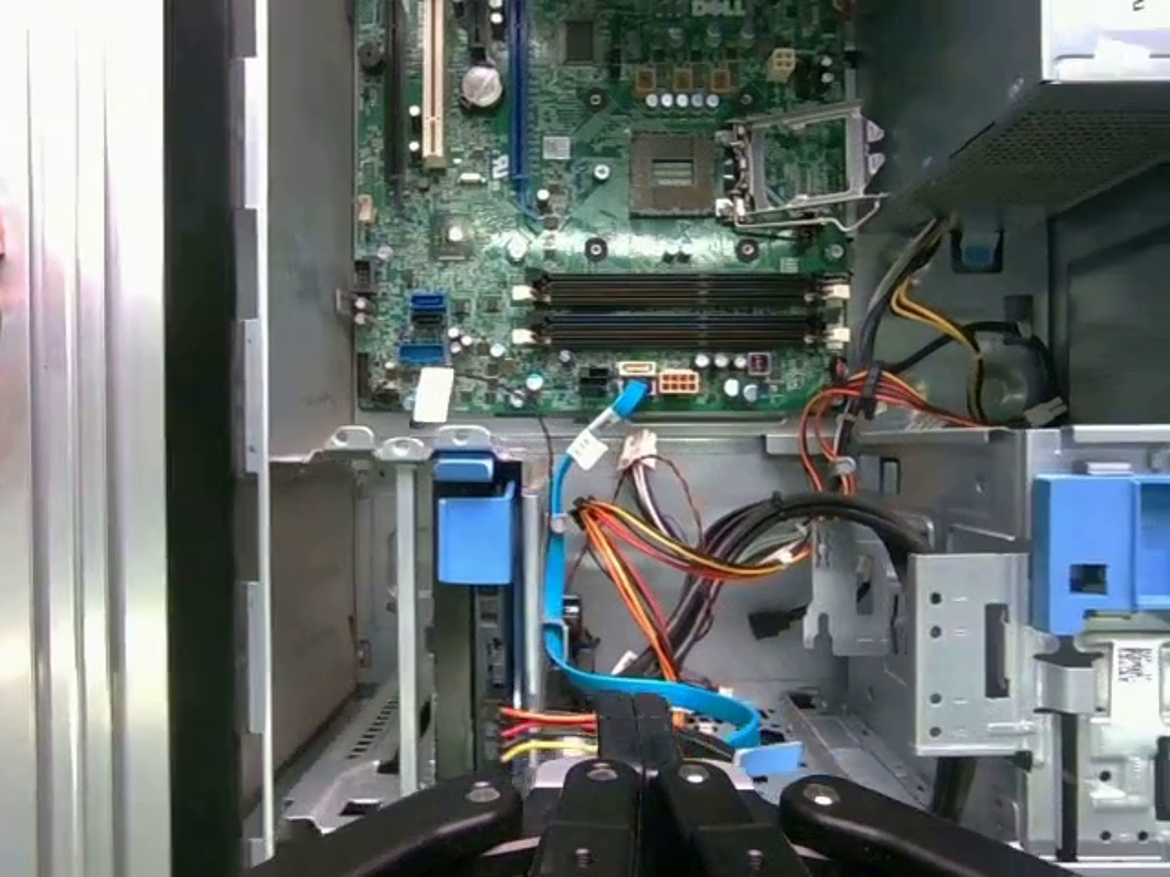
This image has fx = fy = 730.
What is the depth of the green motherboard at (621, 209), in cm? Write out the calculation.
True size: about 21.4 cm
Endpoints: (357, 209), (792, 209)
Apparent size = 792 - 357 = 435 px
Depth = focal length * true size / apparent size = 730 * 21.4 / 435 = 35.9 cm
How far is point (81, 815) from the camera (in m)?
0.380
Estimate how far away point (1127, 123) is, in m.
0.247
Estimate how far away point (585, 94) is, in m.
0.361
